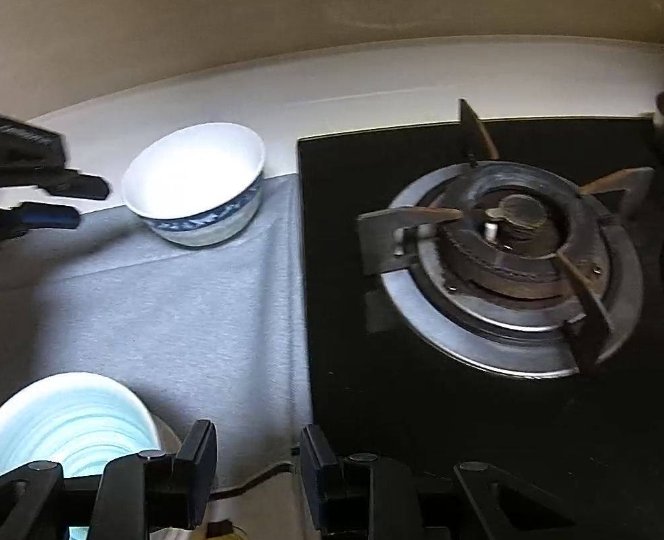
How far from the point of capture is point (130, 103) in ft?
1.668

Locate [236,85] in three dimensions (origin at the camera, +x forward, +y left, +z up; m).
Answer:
(0.506, 0.098, 0.201)

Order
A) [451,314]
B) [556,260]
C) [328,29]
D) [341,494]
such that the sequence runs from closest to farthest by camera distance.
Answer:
[341,494] < [556,260] < [451,314] < [328,29]

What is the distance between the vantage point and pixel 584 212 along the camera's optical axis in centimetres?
32.6

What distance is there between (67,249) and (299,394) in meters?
0.278

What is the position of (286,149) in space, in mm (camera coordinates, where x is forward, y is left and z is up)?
(479, 42, 118)

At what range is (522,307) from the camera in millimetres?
314

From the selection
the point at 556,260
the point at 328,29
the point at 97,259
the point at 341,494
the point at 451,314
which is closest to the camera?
the point at 341,494

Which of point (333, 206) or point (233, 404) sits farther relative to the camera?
point (333, 206)

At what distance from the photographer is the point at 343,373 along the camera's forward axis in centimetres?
31.0

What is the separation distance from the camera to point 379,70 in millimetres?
506

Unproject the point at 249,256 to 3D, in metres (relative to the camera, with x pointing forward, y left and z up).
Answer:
(0.380, 0.063, 0.010)

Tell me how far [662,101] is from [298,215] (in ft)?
1.279

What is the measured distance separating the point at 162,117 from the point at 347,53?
0.709ft

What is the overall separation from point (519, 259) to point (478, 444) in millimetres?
117

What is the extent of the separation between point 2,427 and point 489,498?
0.867ft

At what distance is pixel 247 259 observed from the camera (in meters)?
0.379

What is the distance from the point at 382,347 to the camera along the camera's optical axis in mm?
319

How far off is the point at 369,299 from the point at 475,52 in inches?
12.82

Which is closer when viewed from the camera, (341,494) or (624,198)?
(341,494)

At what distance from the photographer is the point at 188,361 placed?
1.069 feet

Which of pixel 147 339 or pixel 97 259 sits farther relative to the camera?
pixel 97 259

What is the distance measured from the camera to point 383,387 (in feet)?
0.986
